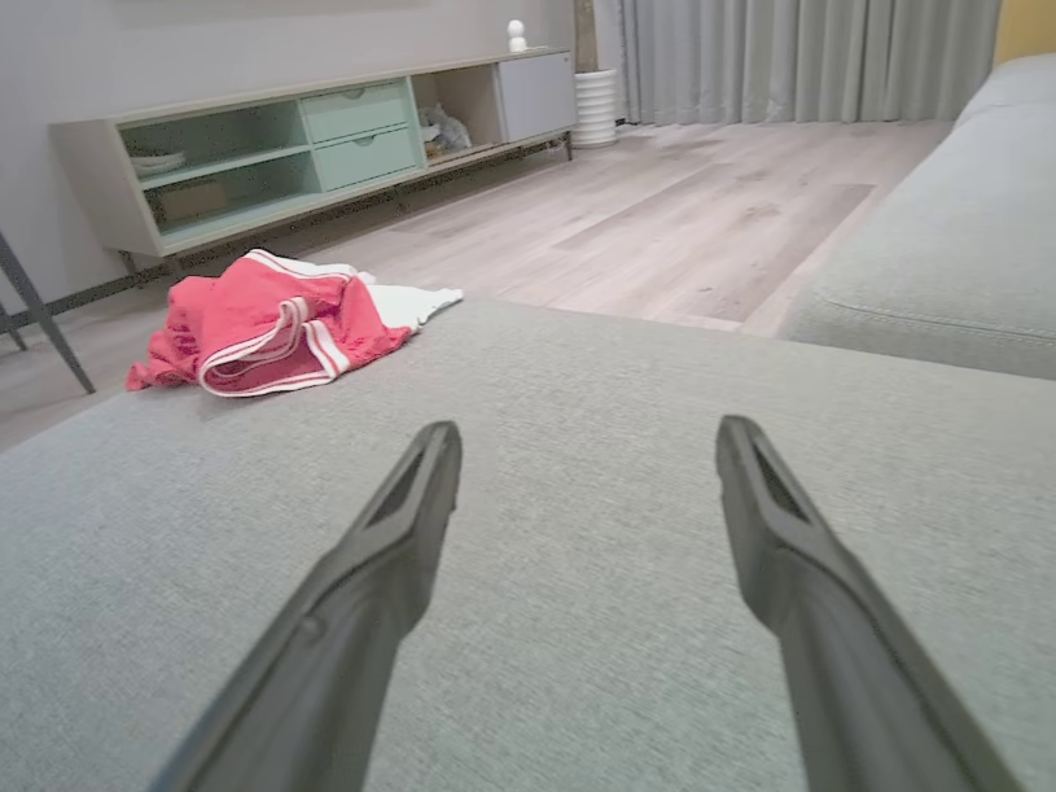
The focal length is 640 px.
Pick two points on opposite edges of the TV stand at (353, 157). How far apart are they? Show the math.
Actual size ~ 197.4 cm
Edge pixels: (80, 202), (574, 122)
Size in pixels = sqrt((574 - 80)**2 + (202 - 122)**2) = 500 px
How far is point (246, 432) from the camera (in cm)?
37.3
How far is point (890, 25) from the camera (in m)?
3.036
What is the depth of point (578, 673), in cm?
20.4
